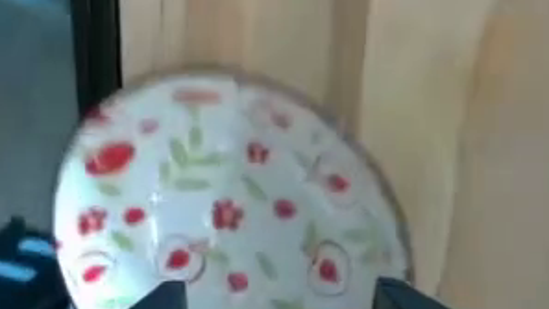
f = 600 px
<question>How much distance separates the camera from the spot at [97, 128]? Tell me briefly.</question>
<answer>The range from the camera to the spot at [97, 128] is 0.183 m.</answer>
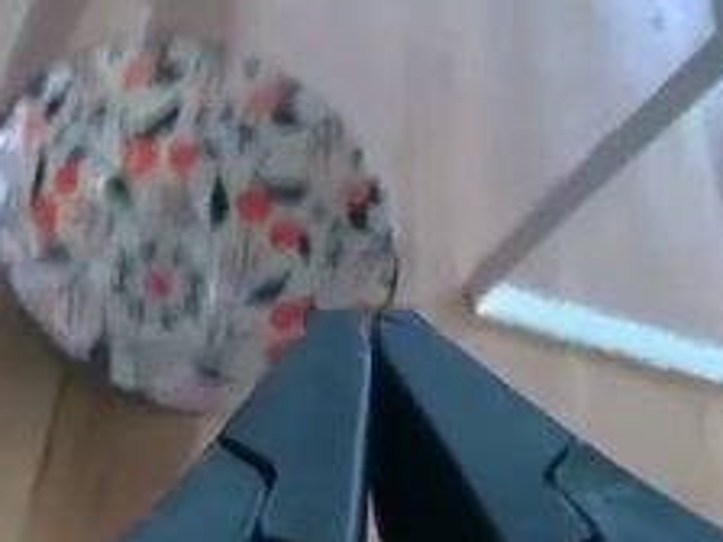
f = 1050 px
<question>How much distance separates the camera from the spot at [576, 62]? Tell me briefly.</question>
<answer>The range from the camera to the spot at [576, 62] is 0.492 m.</answer>
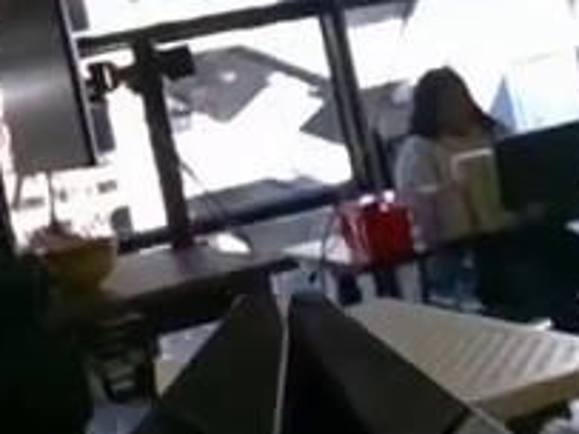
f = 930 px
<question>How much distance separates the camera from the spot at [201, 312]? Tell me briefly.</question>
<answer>The range from the camera to the spot at [201, 312] is 1.260 m.</answer>
